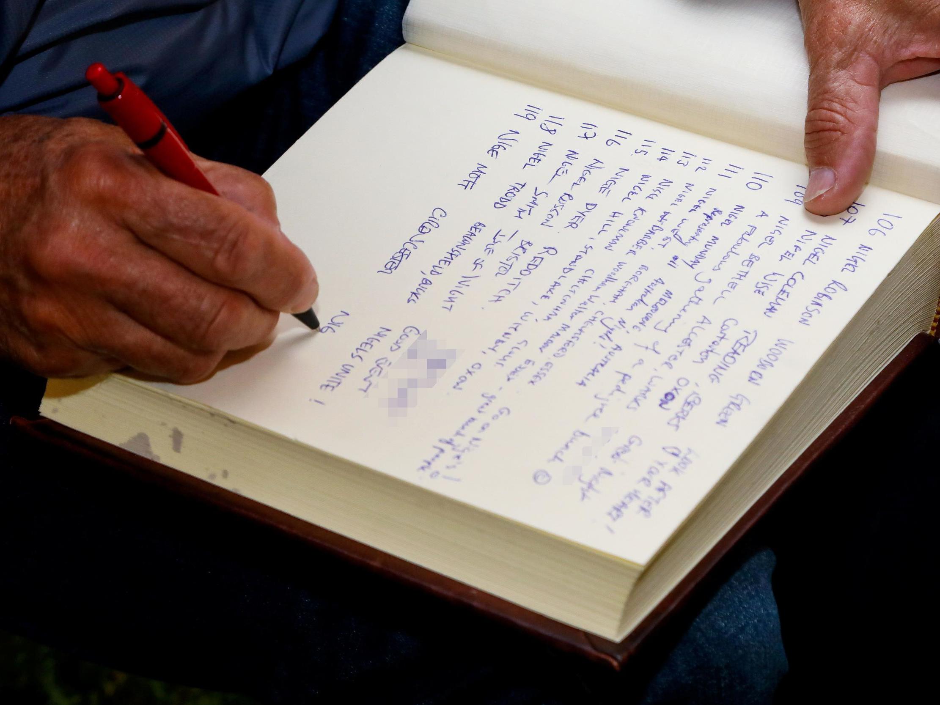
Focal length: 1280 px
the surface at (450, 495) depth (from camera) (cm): 46
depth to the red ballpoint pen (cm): 47
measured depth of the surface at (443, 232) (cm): 55
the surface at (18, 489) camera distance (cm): 60
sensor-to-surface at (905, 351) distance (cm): 56
